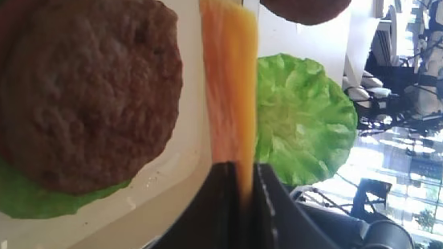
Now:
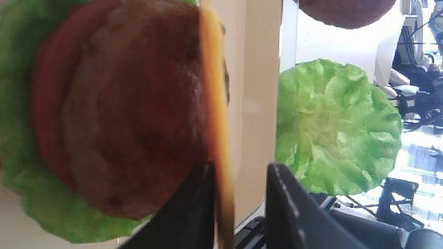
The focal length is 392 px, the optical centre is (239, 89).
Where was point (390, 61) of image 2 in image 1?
[363, 63]
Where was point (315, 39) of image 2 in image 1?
[282, 36]
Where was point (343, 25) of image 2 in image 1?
[303, 21]
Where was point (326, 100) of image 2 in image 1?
[286, 93]
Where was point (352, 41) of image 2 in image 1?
[321, 40]
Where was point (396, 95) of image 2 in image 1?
[369, 96]
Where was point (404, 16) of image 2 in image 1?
[377, 20]
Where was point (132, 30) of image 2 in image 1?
[72, 10]
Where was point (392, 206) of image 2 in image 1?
[366, 206]
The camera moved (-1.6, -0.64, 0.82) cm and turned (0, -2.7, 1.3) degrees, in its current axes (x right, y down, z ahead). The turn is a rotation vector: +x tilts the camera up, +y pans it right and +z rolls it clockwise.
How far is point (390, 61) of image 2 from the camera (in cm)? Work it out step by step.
In image 1: (363, 63)
Lens distortion: small
Corrected for the turn = (363, 63) rotated by (0, 2.7, -1.3) degrees = (383, 60)
Parallax in x = 383 - 390 = -7 px, too small to triangulate
Estimated depth ≈ 112.5 cm
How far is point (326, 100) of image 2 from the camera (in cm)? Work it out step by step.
In image 1: (286, 93)
Lens distortion: small
Corrected for the turn = (286, 93) rotated by (0, 2.7, -1.3) degrees = (305, 92)
Parallax in x = 305 - 326 = -21 px
Pixels from centre = 305 - 239 = 66 px
Depth = (focal length * move right - pixels from centre * move ahead) / parallax = (392 * (-1.6) - 66 * 0.82) / (-21) = (-627.2 - 54.12) / (-21) = -681.32 / (-21) = 32.4 cm
